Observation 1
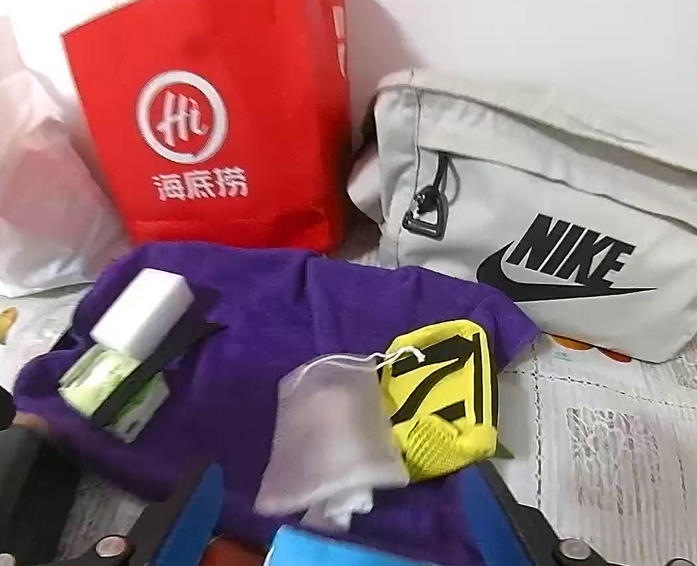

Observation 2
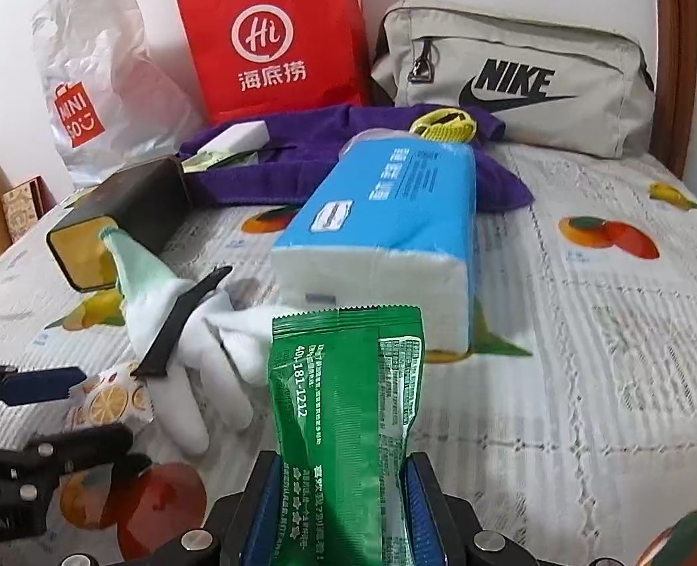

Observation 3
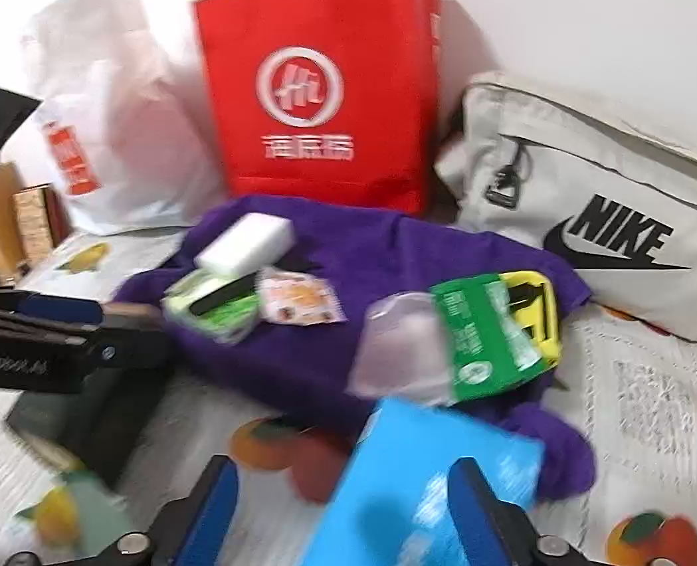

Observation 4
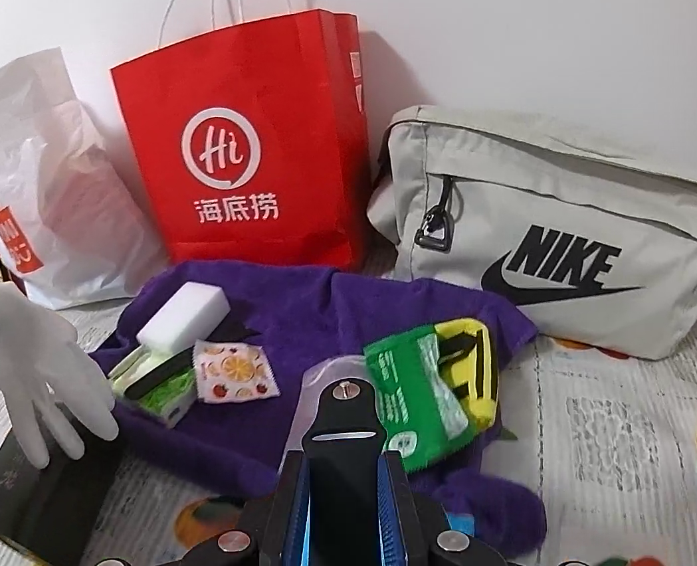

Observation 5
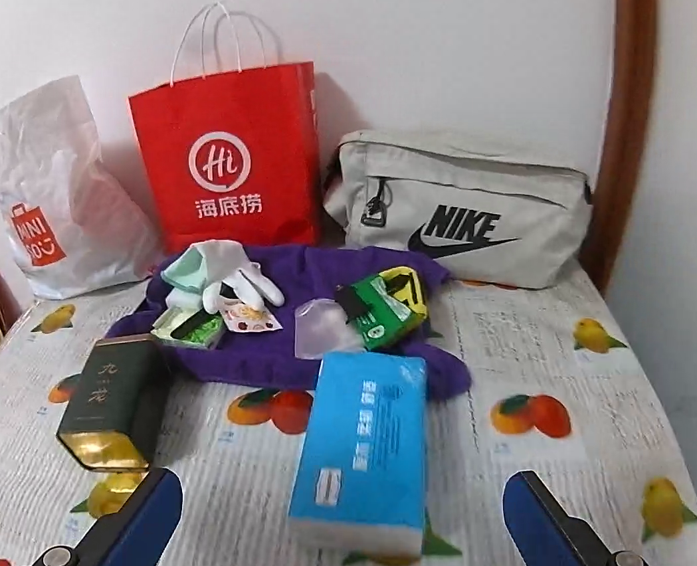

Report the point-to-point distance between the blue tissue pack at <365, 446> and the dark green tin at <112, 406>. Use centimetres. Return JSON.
{"estimate_cm": 21.3}

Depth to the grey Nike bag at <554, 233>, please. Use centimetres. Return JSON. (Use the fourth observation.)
{"estimate_cm": 29.8}

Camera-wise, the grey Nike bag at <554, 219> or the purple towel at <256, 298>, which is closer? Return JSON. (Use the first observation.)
{"estimate": "grey Nike bag"}

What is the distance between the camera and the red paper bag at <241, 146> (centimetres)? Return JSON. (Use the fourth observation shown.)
{"estimate_cm": 36.3}

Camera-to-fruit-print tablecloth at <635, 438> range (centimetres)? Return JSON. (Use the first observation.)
{"estimate_cm": 22.8}

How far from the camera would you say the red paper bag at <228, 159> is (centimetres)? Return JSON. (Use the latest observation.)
{"estimate_cm": 50.6}

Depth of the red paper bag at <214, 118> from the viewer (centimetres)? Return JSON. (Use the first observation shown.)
{"estimate_cm": 30.1}

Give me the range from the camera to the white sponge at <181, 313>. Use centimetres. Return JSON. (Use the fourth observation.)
{"estimate_cm": 35.1}

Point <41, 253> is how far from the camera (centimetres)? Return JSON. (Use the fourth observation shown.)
{"estimate_cm": 37.6}

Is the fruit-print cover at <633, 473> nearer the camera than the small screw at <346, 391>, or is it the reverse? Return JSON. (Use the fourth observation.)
{"estimate": "small screw"}

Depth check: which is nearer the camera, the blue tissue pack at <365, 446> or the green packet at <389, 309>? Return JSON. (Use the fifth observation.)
{"estimate": "blue tissue pack"}

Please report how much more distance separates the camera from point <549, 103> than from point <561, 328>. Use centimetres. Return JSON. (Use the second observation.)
{"estimate_cm": 21.4}

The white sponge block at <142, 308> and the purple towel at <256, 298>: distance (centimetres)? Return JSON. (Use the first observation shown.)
{"estimate_cm": 9.6}

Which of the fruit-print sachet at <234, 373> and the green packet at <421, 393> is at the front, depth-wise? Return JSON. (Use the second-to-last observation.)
{"estimate": "green packet"}

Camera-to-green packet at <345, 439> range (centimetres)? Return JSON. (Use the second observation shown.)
{"estimate_cm": 11.2}

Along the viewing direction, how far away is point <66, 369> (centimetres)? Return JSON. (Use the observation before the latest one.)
{"estimate_cm": 20.1}

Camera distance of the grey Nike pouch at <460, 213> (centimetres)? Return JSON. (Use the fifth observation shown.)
{"estimate_cm": 49.4}

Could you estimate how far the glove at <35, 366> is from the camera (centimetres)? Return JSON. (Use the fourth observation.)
{"estimate_cm": 19.6}

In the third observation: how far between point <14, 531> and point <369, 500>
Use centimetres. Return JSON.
{"estimate_cm": 26.3}

